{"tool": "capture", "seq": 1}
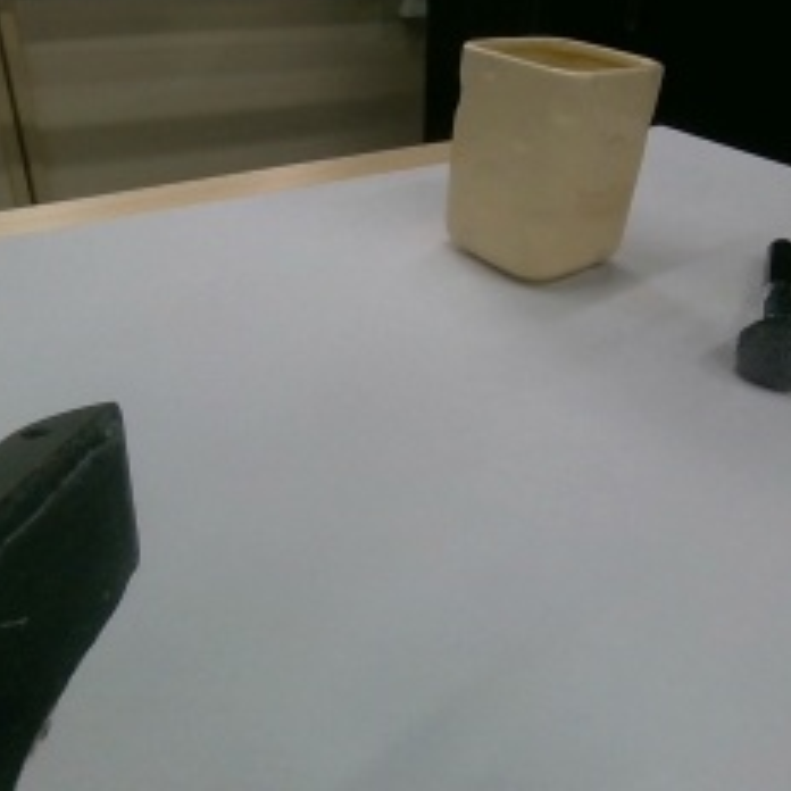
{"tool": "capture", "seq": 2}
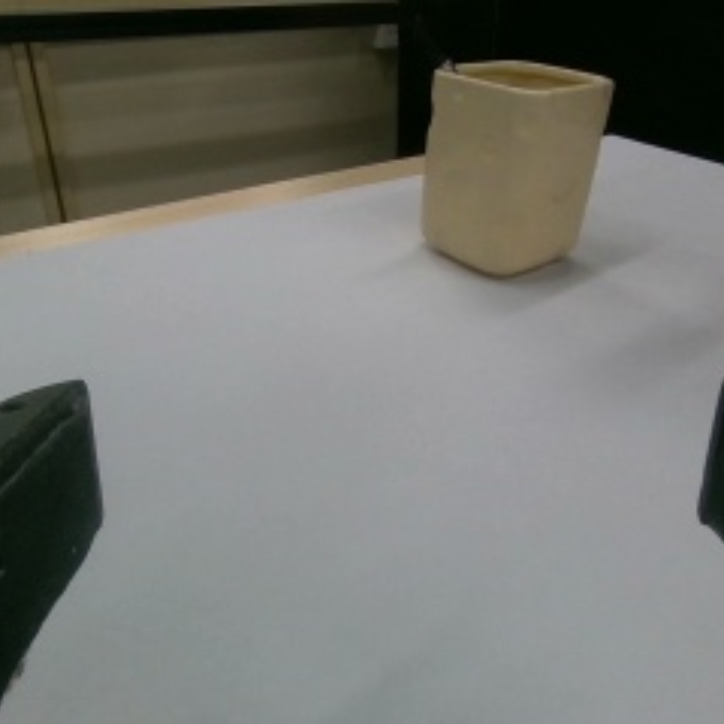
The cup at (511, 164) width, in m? 0.097m
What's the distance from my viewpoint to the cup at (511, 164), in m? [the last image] 0.352m
